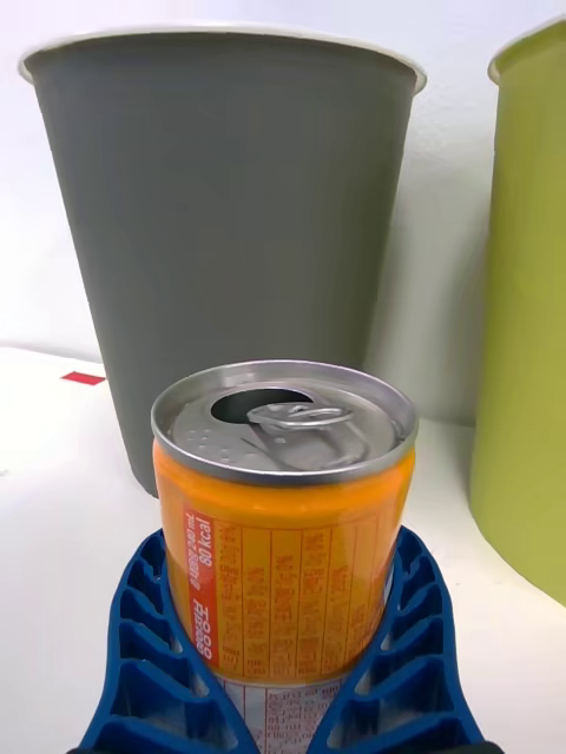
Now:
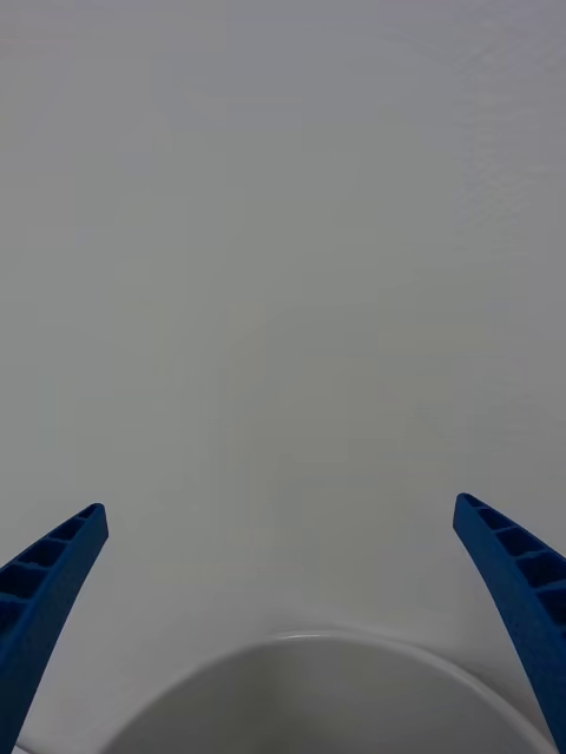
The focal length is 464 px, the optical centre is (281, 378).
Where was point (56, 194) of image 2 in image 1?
out of view
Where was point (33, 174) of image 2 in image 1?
out of view
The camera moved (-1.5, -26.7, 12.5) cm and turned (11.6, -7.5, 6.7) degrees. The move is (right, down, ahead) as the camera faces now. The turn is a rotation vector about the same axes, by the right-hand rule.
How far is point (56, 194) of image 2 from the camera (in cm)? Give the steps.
Same point in image 1: out of view, so can't triangulate
Estimated depth ≈ 29.1 cm
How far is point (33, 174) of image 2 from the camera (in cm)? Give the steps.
Same point in image 1: out of view, so can't triangulate
Estimated depth ≈ 29.6 cm
